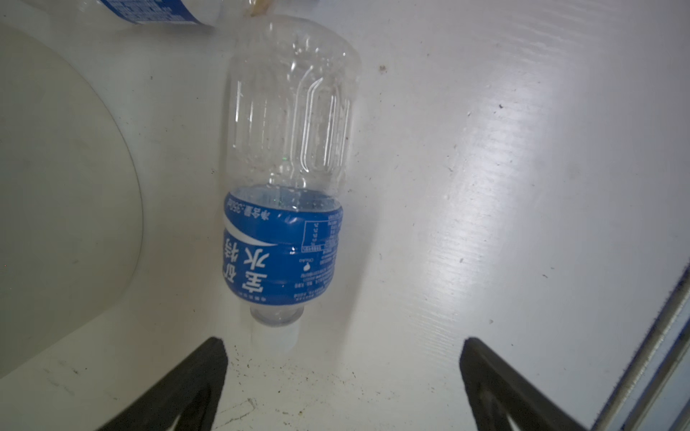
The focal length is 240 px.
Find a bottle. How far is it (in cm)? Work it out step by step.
Location: (271, 126)
Edges: (226, 165), (343, 179)
Span in pixels = sqrt((343 - 226)^2 + (179 - 165)^2) = 118 px
Actual span: about 8.0 cm
Depth = focal length * actual span / span in pixels = 240 * 8.0 / 118 = 16.3 cm
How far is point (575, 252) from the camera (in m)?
0.157
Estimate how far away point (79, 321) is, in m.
0.170
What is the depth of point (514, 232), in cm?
15.7
